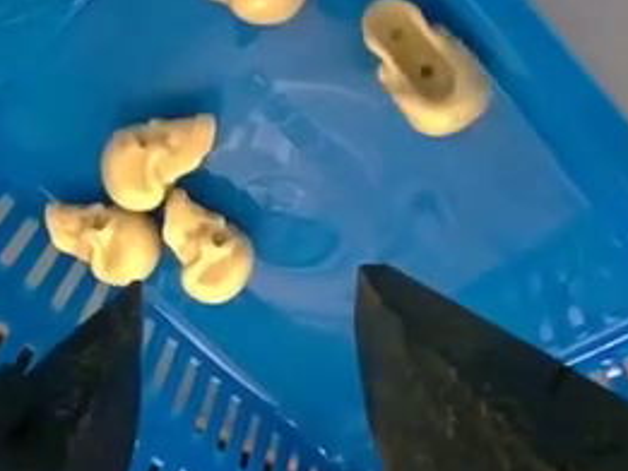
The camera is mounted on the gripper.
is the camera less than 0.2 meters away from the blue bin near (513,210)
Yes
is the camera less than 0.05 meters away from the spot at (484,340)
No
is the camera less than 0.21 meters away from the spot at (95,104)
Yes
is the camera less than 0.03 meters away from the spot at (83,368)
No
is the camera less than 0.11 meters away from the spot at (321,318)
No
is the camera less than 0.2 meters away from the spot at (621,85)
Yes
